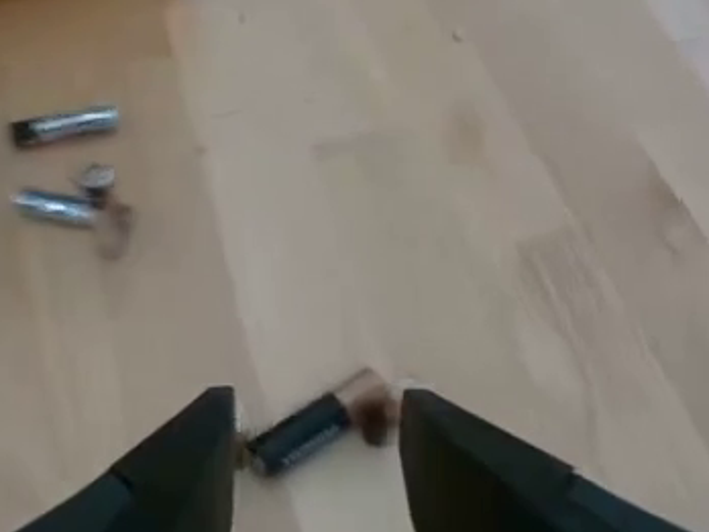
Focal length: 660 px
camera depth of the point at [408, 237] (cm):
25.6
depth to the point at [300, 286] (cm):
23.8
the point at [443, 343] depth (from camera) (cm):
23.5
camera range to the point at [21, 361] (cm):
20.6
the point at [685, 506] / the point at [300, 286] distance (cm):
14.2
